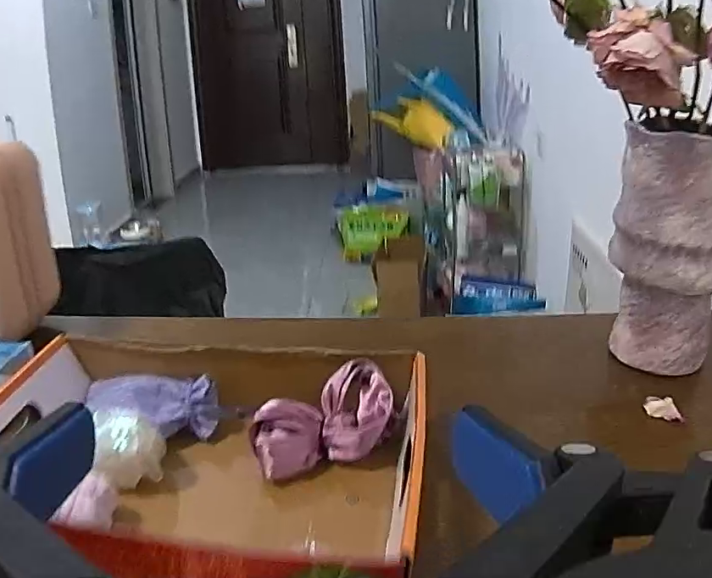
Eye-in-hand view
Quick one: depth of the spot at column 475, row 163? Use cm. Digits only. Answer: 196.1
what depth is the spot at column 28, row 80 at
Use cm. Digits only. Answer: 247.8
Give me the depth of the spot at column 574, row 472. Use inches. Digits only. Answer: 3.5
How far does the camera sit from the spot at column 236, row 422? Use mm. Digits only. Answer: 523
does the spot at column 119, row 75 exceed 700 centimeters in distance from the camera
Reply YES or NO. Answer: NO
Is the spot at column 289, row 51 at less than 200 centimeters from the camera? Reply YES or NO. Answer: NO
